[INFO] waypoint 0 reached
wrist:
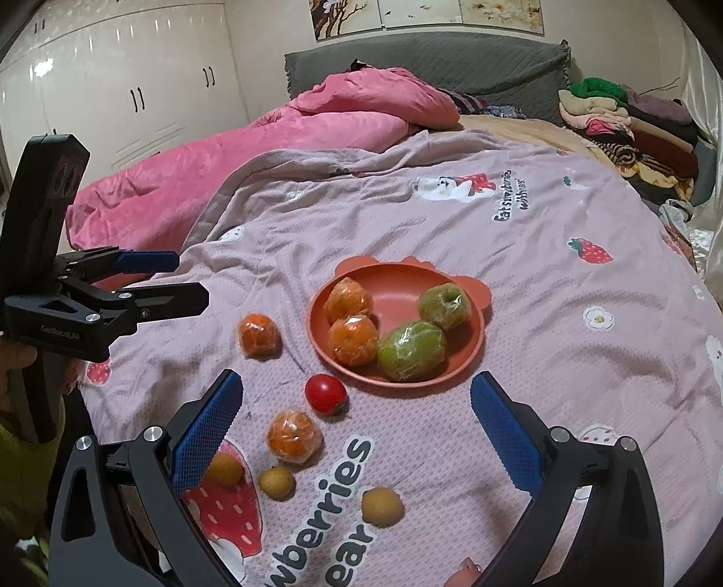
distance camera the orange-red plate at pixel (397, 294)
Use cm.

28.0 centimetres.

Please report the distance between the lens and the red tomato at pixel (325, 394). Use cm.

19.5 centimetres.

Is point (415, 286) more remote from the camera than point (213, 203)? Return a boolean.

False

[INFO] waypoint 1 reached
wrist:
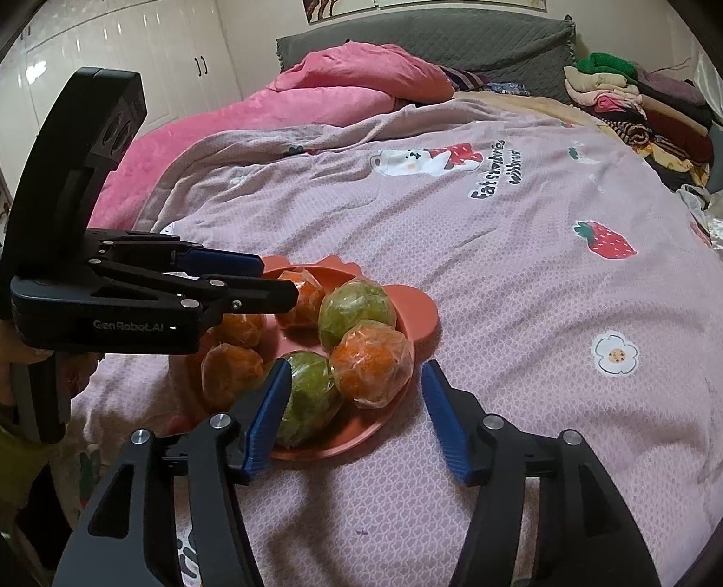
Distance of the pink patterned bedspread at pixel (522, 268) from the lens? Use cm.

18.2 centimetres.

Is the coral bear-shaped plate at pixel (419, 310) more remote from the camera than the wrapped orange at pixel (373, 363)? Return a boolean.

True

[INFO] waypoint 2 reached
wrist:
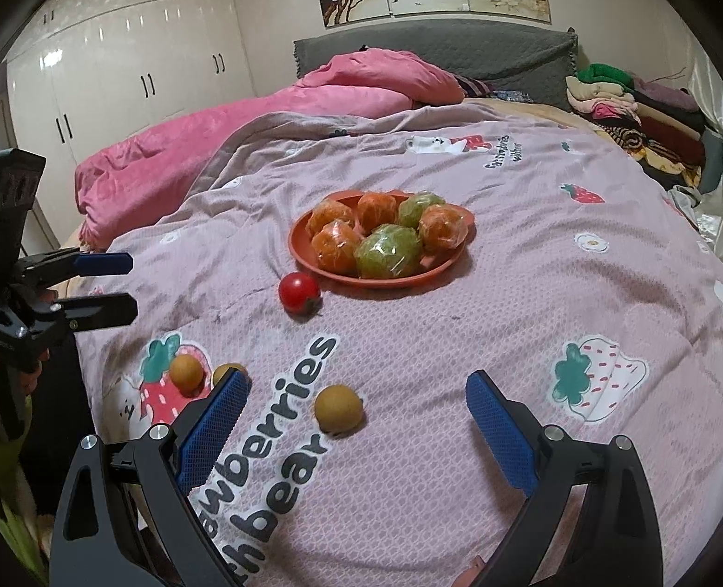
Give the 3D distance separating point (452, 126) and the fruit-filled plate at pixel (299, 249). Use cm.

56.1 centimetres.

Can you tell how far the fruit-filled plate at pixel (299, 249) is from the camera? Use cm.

24.7 centimetres.

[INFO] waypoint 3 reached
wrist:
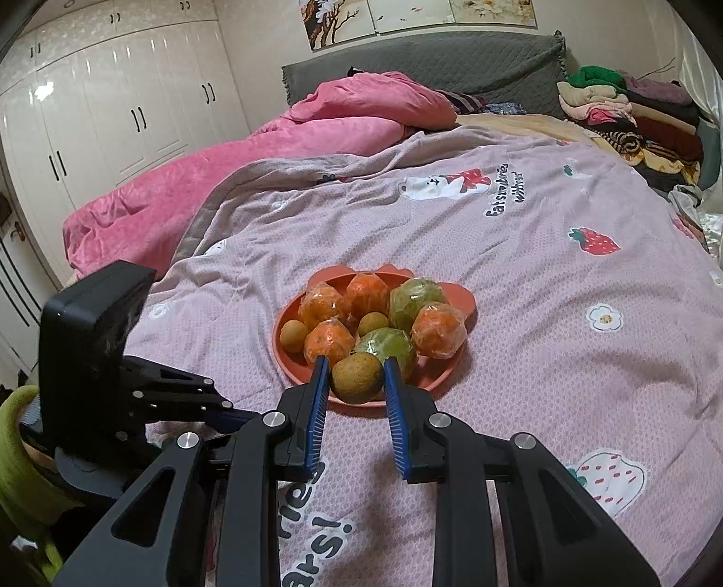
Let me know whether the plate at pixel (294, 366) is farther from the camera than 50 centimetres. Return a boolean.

False

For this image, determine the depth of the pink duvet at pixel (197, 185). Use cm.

44.2 centimetres.

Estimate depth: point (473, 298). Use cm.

22.3 centimetres.

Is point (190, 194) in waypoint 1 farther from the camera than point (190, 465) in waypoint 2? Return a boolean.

True

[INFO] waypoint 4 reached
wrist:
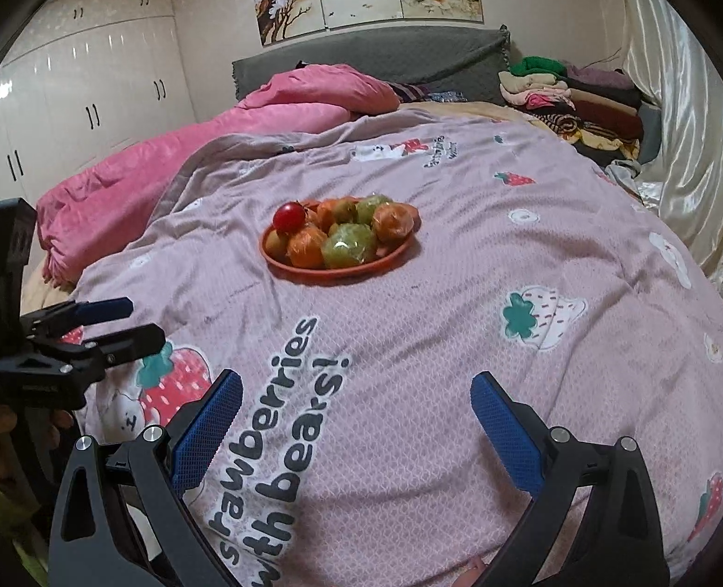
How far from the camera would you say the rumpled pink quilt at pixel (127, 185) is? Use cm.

38.1 centimetres.

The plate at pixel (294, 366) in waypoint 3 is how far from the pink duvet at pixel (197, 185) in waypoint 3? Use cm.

42.8 centimetres.

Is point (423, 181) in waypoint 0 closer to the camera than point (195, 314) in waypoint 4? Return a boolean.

False

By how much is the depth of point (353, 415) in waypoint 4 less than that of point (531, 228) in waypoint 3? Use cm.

14.2 centimetres.

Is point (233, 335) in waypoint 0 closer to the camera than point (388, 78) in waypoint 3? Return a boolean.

True

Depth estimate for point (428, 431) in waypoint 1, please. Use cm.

12.5 centimetres.

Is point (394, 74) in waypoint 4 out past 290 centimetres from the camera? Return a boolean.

False

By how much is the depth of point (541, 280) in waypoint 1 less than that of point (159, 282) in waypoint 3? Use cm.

19.5 centimetres.

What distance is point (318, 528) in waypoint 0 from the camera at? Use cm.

13.8 centimetres.

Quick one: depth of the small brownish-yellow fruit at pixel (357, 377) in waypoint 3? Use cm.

11.1 centimetres.

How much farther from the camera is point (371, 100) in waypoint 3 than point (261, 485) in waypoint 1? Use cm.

63.9 centimetres.

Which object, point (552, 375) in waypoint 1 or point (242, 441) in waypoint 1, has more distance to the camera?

Point (552, 375) in waypoint 1.

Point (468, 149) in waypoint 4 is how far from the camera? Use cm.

48.2 centimetres.

